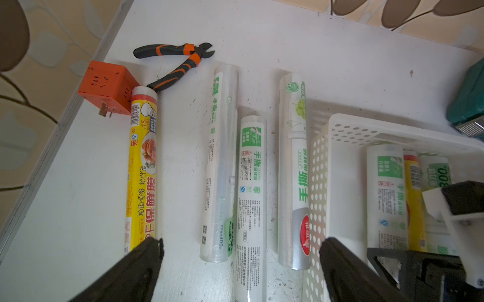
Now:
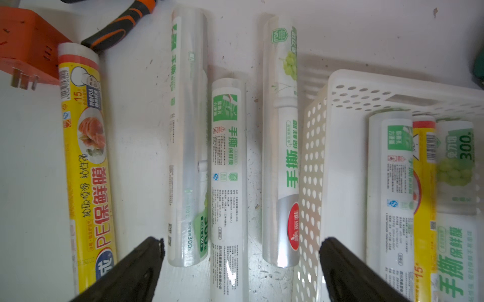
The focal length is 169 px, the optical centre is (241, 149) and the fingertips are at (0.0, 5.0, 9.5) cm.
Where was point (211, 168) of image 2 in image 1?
[238, 183]
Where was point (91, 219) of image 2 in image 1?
[143, 218]
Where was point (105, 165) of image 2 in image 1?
[155, 176]
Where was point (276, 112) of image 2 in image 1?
[290, 142]
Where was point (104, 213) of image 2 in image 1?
[151, 214]
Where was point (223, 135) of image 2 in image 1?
[249, 157]
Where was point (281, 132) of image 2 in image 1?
[295, 157]
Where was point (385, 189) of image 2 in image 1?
[376, 209]
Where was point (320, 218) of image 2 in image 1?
[325, 225]
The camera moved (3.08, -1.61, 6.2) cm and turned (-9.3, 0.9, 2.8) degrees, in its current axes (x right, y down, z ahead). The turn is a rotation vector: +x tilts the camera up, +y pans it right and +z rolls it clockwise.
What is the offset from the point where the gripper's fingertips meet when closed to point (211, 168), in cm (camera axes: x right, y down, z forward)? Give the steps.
Match in image 1: (238, 183)
Lens distortion: small
With the camera's turn undone = (238, 183) rotated by (9.3, -0.9, -2.8) degrees = (236, 155)
Disparity in x = 236 - 211 = 25 px
Pixels from centre = 236 - 241 = -5 px
Depth = (focal length · move right - pixels from centre · move ahead) / disparity = (169 · 3.08 - (-5) · 6.2) / 25 = (520.52 - (-31)) / 25 = 551.52 / 25 = 22.1 cm
Right of the camera ≈ -3.9 cm
Down from the camera ≈ 2.3 cm
Offset = (right, down, depth) - fingertips = (-3.9, 2.3, 22.1) - (0.0, 5.0, 9.5) = (-3.9, -2.7, 12.6) cm
Between the fingers? no
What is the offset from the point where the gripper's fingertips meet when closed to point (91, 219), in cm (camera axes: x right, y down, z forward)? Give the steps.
Match in image 1: (143, 218)
Lens distortion: small
With the camera's turn undone = (143, 218) rotated by (9.3, -0.9, -2.8) degrees = (147, 193)
Disparity in x = 147 - 91 = 56 px
Pixels from centre = 147 - 241 = -94 px
Depth = (focal length · move right - pixels from centre · move ahead) / disparity = (169 · 3.08 - (-94) · 6.2) / 56 = (520.52 - (-582.8)) / 56 = 1103.32 / 56 = 19.7 cm
Right of the camera ≈ -17.5 cm
Down from the camera ≈ 7.6 cm
Offset = (right, down, depth) - fingertips = (-17.5, 7.6, 19.7) - (0.0, 5.0, 9.5) = (-17.5, 2.6, 10.2) cm
Between the fingers? no
